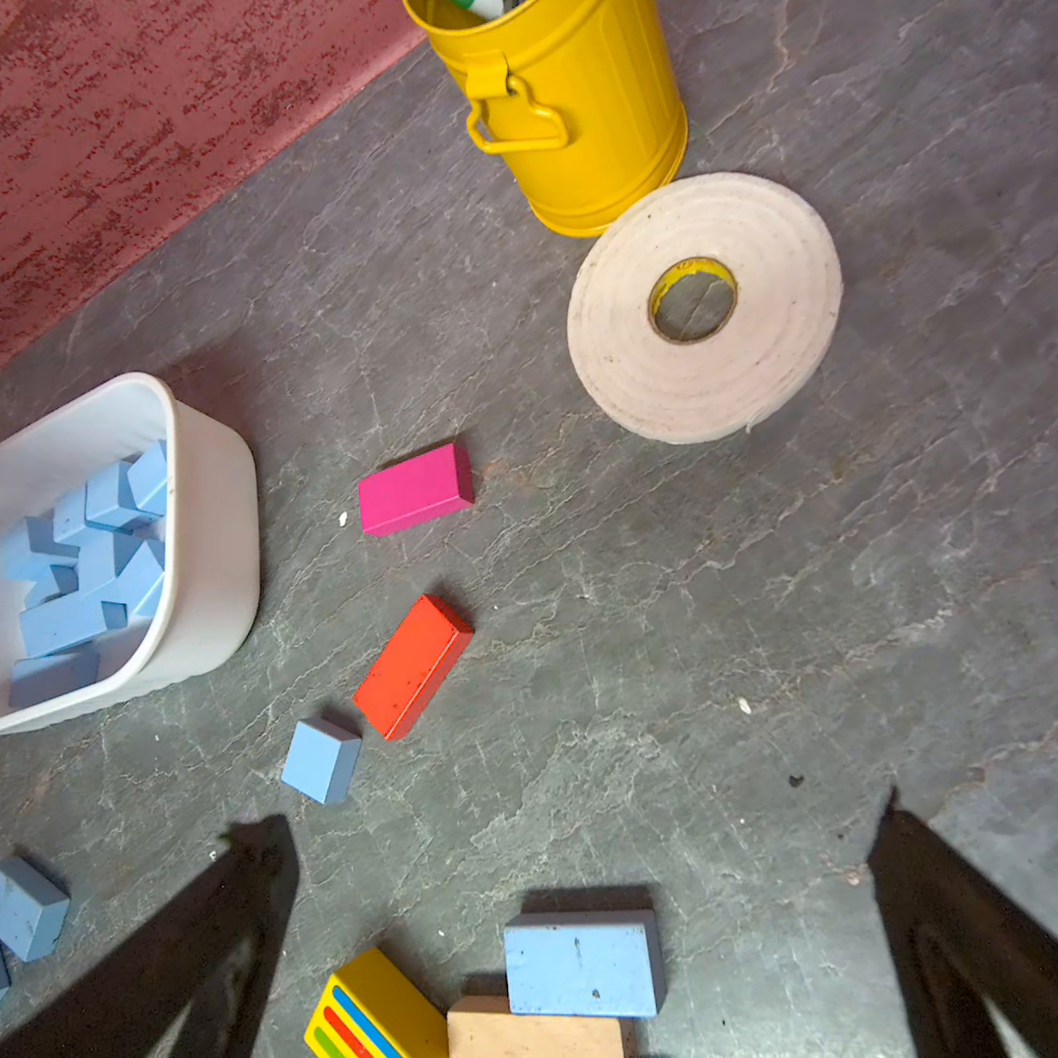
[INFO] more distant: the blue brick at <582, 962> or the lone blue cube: the lone blue cube
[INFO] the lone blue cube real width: 4 centimetres
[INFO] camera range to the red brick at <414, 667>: 28 centimetres
